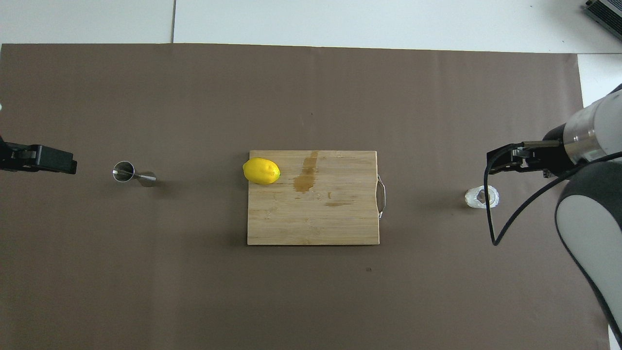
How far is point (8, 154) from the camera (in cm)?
42.2
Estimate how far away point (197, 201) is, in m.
0.865
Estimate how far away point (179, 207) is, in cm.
86.0
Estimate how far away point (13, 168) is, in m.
0.444
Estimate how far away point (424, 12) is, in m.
0.960
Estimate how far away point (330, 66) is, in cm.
92.6
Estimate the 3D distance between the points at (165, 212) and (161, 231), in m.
0.049
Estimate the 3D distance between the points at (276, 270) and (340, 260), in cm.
16.6
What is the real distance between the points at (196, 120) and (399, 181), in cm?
56.9
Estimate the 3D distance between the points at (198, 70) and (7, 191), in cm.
58.2
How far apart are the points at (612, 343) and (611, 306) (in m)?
0.792
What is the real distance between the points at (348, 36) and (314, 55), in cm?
11.1
